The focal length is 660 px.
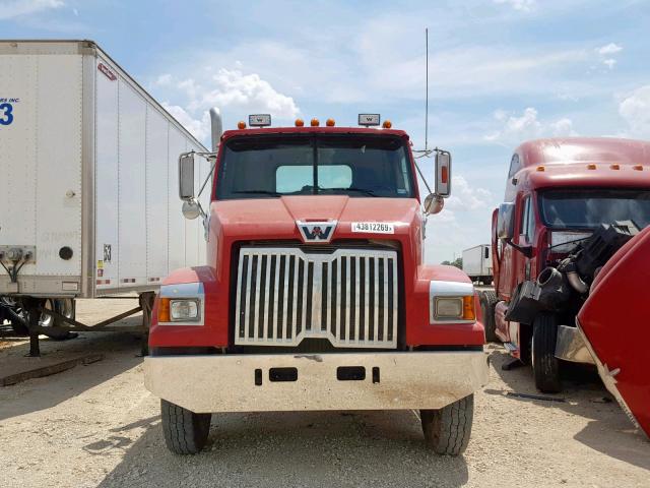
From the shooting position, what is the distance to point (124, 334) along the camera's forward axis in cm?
1352

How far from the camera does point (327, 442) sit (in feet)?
17.0

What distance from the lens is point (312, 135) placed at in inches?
229

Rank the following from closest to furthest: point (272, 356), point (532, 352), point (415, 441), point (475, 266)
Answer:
point (272, 356)
point (415, 441)
point (532, 352)
point (475, 266)

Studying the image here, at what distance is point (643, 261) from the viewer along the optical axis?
4.60 metres

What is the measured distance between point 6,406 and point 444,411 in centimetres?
463

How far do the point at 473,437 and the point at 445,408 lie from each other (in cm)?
95

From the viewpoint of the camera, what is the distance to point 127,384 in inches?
308

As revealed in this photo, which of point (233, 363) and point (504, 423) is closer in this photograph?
point (233, 363)

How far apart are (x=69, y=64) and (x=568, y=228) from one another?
6.22 m

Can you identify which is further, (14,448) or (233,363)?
(14,448)

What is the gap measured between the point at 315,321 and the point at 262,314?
354 mm

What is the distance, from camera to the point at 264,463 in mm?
4668

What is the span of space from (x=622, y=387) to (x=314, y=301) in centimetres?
229

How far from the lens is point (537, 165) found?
352 inches

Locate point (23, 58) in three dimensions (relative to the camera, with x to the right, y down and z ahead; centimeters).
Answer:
(-357, -220, 777)

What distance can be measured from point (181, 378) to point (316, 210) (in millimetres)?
1521

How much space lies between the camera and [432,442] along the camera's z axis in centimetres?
482

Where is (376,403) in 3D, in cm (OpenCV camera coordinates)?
(33, 102, 421)

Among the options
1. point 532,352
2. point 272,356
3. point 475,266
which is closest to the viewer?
point 272,356

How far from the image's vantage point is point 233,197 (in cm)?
556

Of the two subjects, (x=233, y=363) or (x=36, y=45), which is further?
(x=36, y=45)

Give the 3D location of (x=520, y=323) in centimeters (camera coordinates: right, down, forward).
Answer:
(241, 98, 806)
